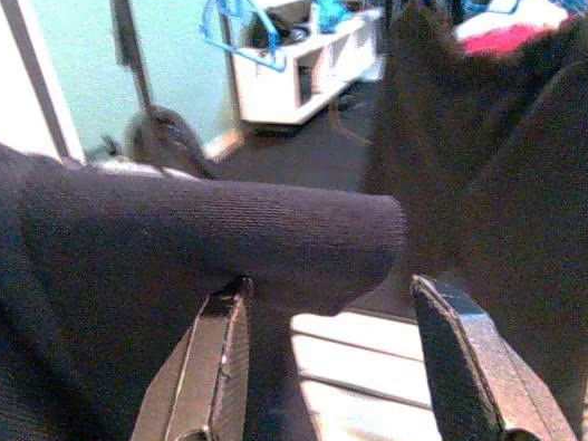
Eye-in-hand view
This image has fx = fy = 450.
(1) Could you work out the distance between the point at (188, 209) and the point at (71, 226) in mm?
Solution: 25 mm.
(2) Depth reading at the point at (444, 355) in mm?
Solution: 87 mm.
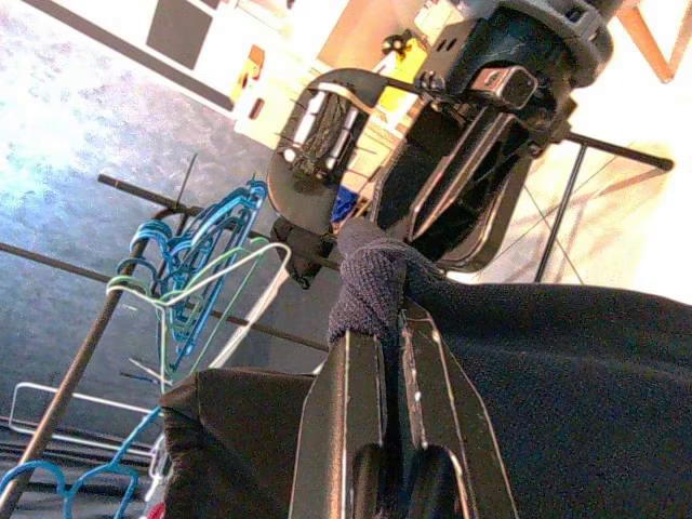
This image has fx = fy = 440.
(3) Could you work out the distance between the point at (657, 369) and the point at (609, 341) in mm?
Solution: 14 mm.
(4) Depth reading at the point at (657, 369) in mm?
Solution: 115 mm.
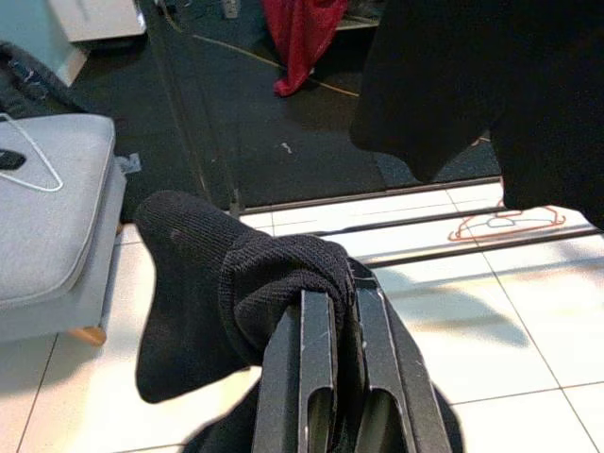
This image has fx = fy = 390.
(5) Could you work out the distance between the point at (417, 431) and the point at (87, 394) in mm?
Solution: 942 mm.
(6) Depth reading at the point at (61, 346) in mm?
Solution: 877 mm.
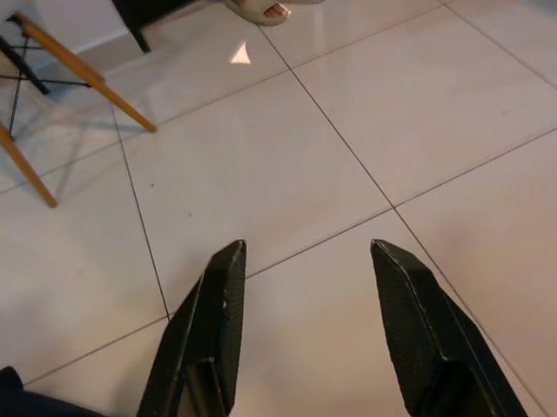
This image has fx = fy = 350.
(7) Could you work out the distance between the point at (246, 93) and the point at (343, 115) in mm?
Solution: 293 mm.
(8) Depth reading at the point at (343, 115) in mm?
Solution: 958 mm.
